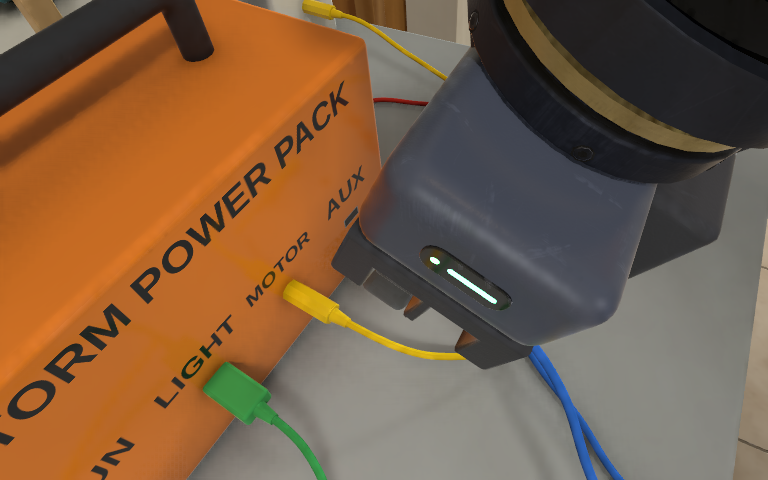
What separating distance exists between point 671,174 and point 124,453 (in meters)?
0.231

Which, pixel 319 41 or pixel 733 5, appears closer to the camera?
pixel 733 5

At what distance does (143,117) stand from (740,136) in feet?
0.719

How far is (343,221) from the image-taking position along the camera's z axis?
29.6 cm

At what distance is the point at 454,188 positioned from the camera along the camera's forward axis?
0.259 ft

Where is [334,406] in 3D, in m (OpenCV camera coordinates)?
(-0.029, 0.097, 0.284)

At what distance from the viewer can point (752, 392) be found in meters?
1.029

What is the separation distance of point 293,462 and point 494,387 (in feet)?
0.397

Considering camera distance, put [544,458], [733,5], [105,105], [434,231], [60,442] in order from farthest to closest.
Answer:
[544,458] > [105,105] > [60,442] > [434,231] > [733,5]

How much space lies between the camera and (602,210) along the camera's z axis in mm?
86

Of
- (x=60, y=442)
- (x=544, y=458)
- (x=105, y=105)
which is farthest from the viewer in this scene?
(x=544, y=458)

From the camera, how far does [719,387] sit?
272 mm

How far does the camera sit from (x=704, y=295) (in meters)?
0.306

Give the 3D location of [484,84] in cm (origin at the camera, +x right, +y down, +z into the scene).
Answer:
(1.9, -2.9, 9.0)

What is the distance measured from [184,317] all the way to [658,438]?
249 mm

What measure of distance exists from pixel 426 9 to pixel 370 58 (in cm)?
63.3

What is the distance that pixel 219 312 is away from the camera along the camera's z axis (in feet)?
0.749

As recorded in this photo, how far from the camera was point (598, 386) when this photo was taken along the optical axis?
0.913 feet

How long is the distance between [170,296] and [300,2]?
0.351m

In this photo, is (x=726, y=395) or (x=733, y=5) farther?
(x=726, y=395)

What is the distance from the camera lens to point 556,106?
82 millimetres

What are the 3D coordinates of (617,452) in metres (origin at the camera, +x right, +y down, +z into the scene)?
(0.124, 0.113, 0.257)

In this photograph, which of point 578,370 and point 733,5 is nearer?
point 733,5
